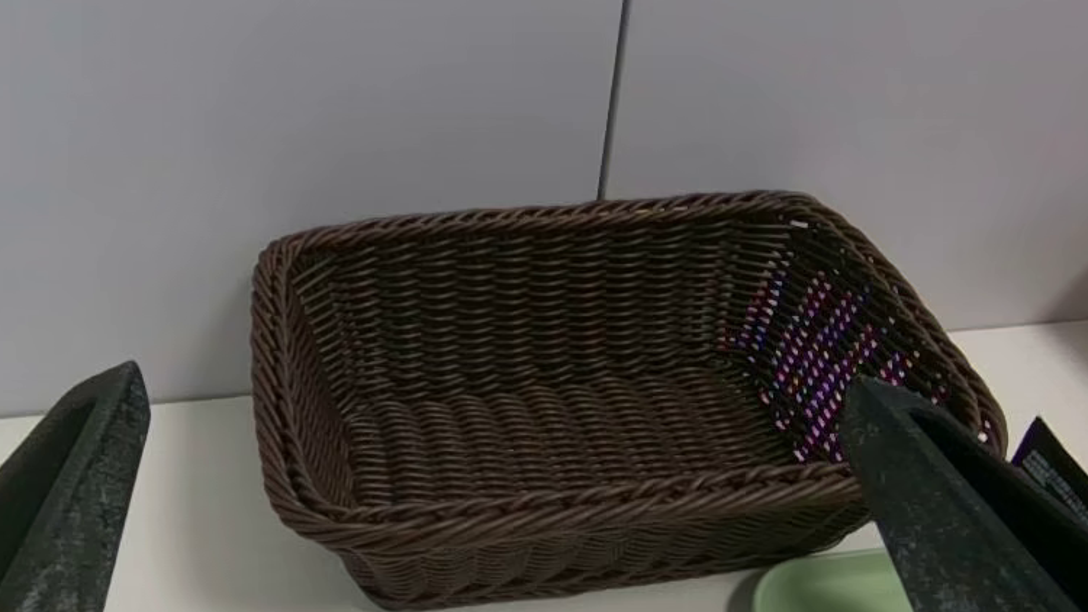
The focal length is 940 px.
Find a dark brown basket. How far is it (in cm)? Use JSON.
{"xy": [553, 374], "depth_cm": 52.0}
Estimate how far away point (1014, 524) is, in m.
0.09
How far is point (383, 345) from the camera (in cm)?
49.8
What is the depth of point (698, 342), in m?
0.52
